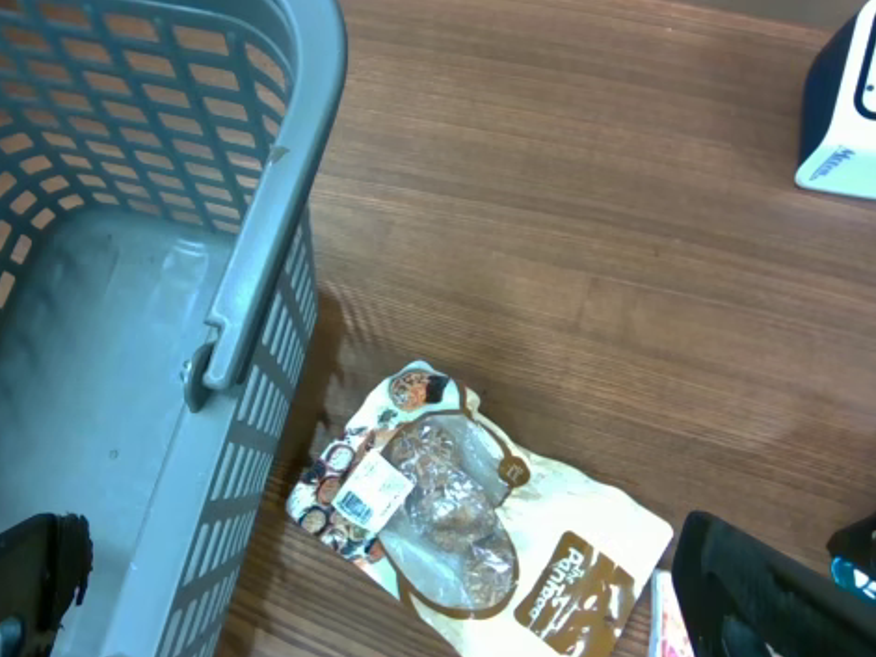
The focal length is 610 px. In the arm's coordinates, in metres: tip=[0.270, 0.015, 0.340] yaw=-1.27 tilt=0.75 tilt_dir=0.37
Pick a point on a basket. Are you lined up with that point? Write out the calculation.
Basket: at (49, 147)
Spot straight below the gripper: (401, 522)
Error right in the picture ≈ -0.238 m
Error up in the picture ≈ 0.242 m
Picture right, in the arm's axes = (cos(yaw), sin(yaw)) = (cos(-1.27), sin(-1.27)) = (0.296, -0.955)
Picture up, in the arm's axes = (-sin(yaw), cos(yaw)) = (0.955, 0.296)
Move = error right × picture right + error up × picture up = -0.238 × (0.296, -0.955) + 0.242 × (0.955, 0.296) = (0.161, 0.299) m
Target = tip + move = (0.270, 0.015) + (0.161, 0.299) = (0.431, 0.314) m
Length of the move = √(0.161² + 0.299²) = 0.340 m
Lined up (within 0.02 m)? 0.340 ≥ 0.02, so no
